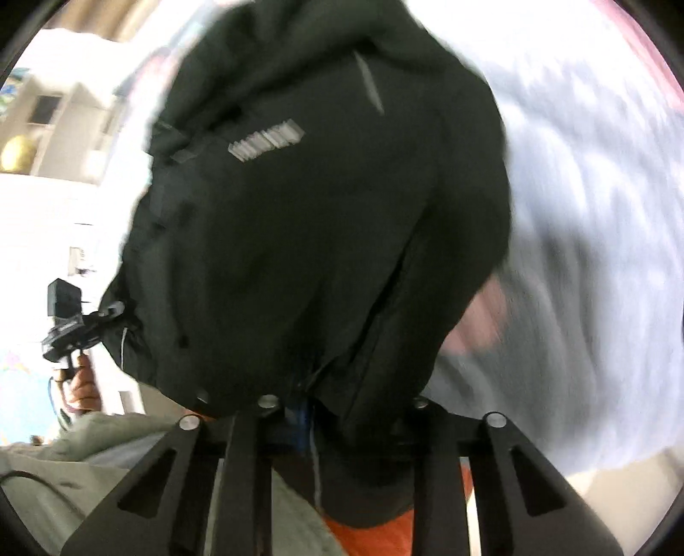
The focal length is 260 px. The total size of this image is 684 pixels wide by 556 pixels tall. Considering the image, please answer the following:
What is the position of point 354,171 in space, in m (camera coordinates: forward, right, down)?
(0.160, 0.009, -0.074)

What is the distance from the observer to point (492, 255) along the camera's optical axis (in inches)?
4.68

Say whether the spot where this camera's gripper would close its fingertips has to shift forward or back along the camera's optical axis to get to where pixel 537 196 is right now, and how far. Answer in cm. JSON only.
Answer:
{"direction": "back", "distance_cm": 2.2}

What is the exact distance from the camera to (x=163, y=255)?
0.259m

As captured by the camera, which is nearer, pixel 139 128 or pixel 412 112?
pixel 412 112

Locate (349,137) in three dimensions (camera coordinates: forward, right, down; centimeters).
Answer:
(16.1, 0.6, -10.2)

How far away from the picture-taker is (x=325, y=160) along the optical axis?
0.170m

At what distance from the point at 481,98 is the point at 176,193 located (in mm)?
324

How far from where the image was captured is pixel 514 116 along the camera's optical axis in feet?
0.360

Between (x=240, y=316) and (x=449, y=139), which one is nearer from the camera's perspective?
(x=449, y=139)

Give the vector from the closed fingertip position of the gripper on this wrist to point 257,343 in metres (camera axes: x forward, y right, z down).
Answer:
(0.056, -0.062, 0.006)

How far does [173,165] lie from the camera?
0.931 ft

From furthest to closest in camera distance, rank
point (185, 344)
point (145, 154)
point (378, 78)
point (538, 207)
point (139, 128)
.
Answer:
point (139, 128) → point (145, 154) → point (185, 344) → point (378, 78) → point (538, 207)

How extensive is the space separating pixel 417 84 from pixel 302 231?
0.137m

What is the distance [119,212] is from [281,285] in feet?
2.291

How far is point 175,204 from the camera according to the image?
25.9 centimetres

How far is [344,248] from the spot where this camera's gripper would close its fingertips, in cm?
6.7

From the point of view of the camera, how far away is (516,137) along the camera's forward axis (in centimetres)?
11.1

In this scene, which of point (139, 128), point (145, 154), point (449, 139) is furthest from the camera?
point (139, 128)

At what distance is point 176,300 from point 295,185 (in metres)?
0.178

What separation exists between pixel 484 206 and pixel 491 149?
3.9cm

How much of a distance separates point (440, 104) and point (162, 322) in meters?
0.340

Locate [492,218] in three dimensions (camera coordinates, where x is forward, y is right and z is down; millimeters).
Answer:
(118, 79, -35)

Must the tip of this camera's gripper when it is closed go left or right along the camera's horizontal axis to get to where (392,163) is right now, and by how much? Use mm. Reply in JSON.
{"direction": "right", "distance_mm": 31}

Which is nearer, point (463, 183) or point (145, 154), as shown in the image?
point (463, 183)

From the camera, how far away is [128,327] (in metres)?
0.293

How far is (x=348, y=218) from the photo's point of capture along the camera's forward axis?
0.161 m
